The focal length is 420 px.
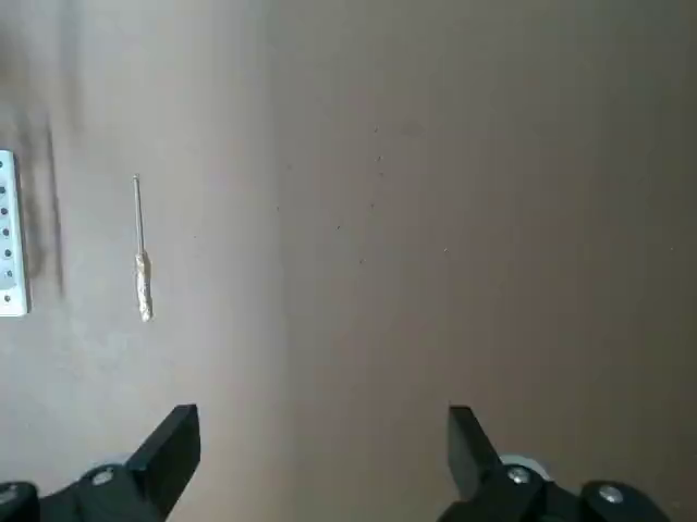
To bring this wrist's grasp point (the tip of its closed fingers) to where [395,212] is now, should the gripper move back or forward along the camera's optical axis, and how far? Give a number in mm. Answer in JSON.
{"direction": "forward", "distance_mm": 406}

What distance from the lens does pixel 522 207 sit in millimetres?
562

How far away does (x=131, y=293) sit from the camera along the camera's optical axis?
1.869 feet

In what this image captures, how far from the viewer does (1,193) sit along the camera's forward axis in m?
0.544

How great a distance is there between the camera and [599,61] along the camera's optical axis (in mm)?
541

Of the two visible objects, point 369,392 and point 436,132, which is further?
point 369,392

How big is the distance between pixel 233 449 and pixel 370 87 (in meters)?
0.532

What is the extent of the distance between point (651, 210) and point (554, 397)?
0.288m

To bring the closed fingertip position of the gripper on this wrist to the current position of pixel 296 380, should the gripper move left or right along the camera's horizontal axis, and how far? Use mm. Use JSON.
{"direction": "left", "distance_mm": 65}

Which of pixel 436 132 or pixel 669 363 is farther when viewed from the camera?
pixel 669 363

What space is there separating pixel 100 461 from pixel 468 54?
29.65 inches

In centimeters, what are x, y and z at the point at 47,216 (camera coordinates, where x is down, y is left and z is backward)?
(-6.1, 40.3, -55.6)

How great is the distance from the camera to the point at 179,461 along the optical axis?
0.405 ft

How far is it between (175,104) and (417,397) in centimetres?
51.0

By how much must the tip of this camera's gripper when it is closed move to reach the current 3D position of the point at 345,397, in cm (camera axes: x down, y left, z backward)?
(13.4, -0.3, -43.4)

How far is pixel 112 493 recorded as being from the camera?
0.295 feet

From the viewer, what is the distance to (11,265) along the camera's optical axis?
0.555 meters

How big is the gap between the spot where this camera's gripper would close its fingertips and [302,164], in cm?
44.0

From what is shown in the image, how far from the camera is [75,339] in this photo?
1.890 feet

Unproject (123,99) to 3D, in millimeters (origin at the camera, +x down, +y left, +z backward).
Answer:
(-211, 292, -540)

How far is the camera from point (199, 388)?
586mm

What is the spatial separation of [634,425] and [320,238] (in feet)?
1.710

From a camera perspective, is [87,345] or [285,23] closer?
[285,23]

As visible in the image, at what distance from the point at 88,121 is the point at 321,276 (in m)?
0.364

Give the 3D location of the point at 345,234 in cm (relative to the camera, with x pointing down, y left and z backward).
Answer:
(-3.8, 0.6, -56.4)
